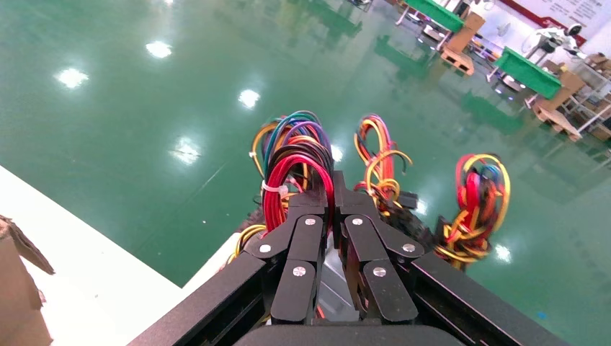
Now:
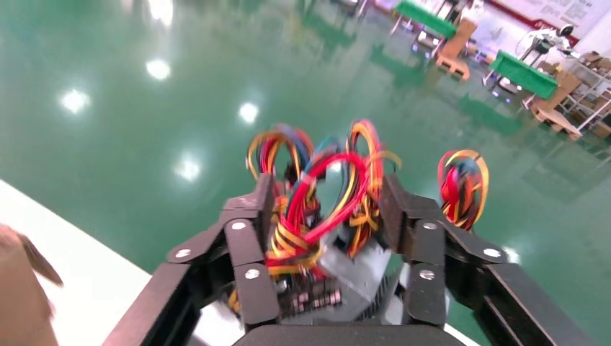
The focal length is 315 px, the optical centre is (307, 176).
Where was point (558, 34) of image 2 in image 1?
[566, 34]
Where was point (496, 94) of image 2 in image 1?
[499, 91]
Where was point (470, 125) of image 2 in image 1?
[472, 122]
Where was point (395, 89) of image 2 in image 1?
[398, 82]
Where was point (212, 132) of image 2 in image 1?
[211, 116]
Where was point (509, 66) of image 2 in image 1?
[514, 64]
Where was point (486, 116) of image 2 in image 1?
[488, 113]
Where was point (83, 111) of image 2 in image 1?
[82, 92]
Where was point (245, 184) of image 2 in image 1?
[245, 173]
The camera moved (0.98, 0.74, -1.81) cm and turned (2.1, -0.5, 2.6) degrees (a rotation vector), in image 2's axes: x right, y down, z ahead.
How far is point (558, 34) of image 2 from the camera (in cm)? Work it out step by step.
Match in image 1: (566, 34)
Lens distortion: small
Corrected for the turn = (566, 34) rotated by (-2.1, 0.5, -2.6) degrees = (560, 35)
Shift in x = 560 - 558 = 2 px, too small to triangulate
Estimated depth ~ 435.9 cm
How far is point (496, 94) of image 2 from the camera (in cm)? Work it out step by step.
Match in image 1: (499, 91)
Lens distortion: small
Corrected for the turn = (499, 91) rotated by (-2.1, 0.5, -2.6) degrees = (497, 94)
Shift in x = 497 - 496 = 1 px, too small to triangulate
Estimated depth ~ 421.2 cm
